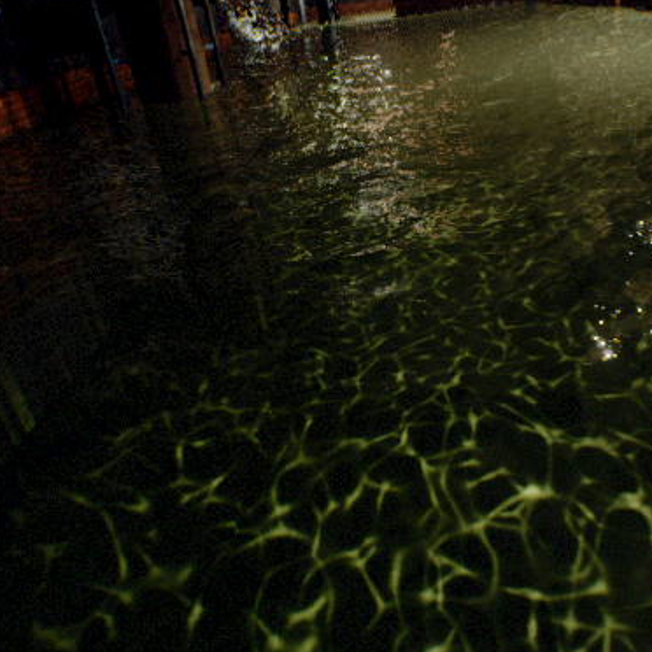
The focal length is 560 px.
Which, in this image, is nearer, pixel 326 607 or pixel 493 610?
pixel 493 610

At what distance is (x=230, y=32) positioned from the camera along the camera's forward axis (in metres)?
15.1

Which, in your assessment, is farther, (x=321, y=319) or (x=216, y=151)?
(x=321, y=319)

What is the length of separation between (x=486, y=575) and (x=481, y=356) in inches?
135

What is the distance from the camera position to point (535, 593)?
5.45 m

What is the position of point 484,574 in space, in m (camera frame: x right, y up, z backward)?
(1.56, -2.32, -5.71)

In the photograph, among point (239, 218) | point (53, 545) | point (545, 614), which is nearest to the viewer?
point (545, 614)

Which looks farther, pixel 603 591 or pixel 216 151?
pixel 216 151

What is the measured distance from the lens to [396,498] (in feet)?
21.7

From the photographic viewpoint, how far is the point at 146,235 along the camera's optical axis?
405 inches

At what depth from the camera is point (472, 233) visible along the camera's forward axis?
38.2 feet

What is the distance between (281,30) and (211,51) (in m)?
9.80

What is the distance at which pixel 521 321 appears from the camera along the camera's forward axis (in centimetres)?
896

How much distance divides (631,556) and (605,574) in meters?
0.32

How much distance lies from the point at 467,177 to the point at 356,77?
1806cm

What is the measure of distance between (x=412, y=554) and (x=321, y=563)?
0.92m

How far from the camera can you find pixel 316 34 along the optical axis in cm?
2921

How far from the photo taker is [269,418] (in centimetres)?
793

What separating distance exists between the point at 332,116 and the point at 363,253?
555 inches

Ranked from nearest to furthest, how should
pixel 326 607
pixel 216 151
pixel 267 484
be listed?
pixel 326 607, pixel 267 484, pixel 216 151

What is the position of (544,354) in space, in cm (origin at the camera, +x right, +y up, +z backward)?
(323, -39, -814)

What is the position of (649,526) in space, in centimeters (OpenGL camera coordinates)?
(321, -194, -563)

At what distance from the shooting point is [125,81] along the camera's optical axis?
30.7ft
